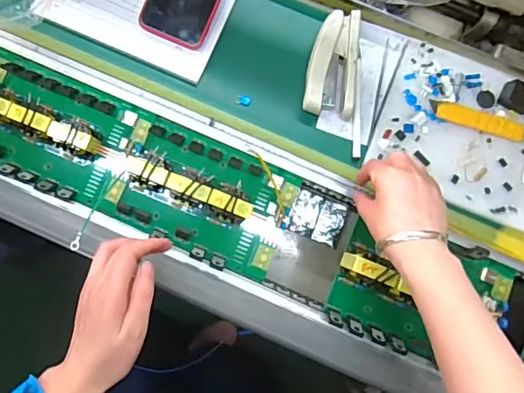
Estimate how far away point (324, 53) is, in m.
0.502
